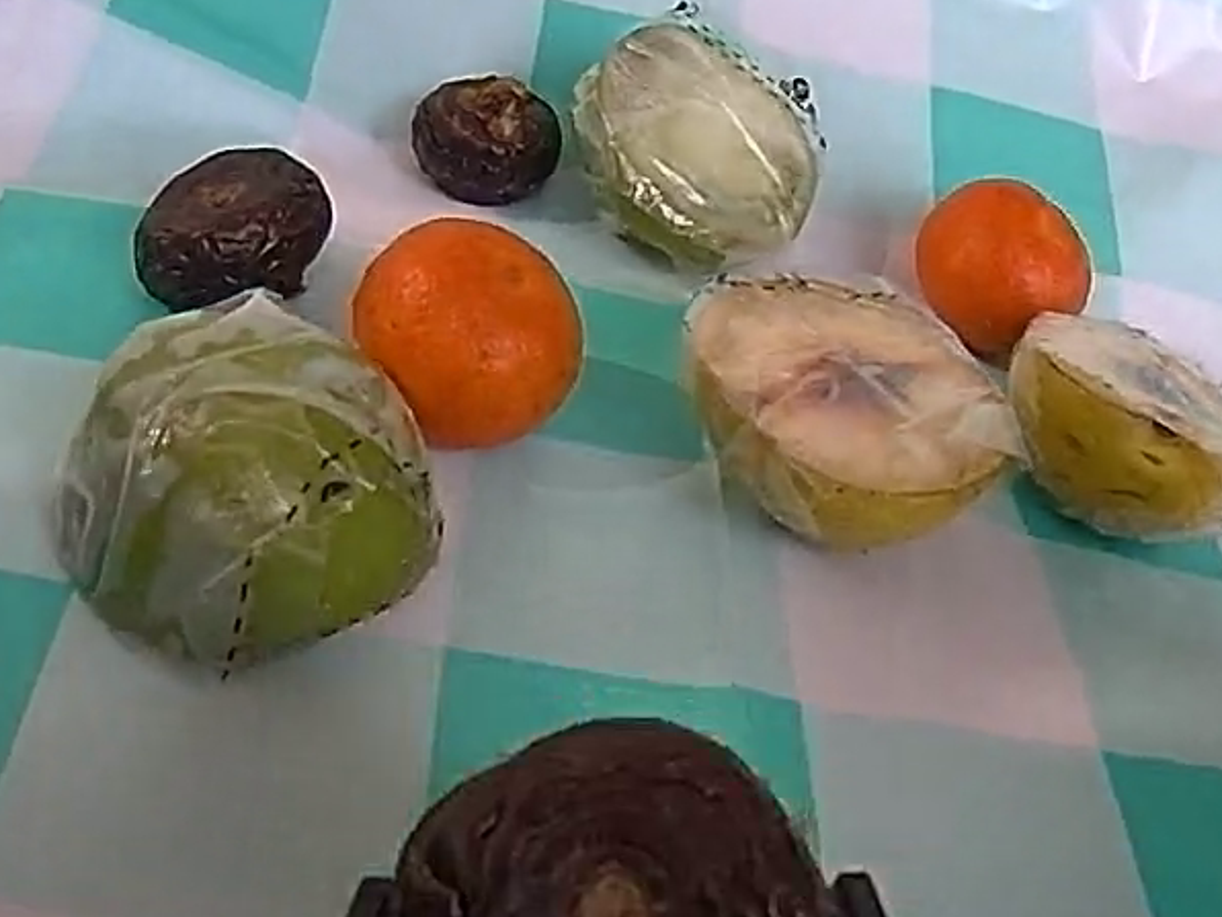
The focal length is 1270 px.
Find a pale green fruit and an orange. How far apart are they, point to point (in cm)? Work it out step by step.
Pale green fruit: at (1145, 446), depth ≈ 23.0 cm
Orange: at (474, 325), depth ≈ 20.5 cm
Gap across the image ≈ 12.7 cm
Depth gap = 23.0 - 20.5 = 2.5 cm
Distance = √(gap across the image² + depth gap²) = √(12.7² + 2.5²) = 12.9 cm
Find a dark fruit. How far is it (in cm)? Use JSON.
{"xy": [609, 907], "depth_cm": 10.7}
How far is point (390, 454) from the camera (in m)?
0.182
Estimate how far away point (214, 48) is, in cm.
28.4
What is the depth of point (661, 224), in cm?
27.2
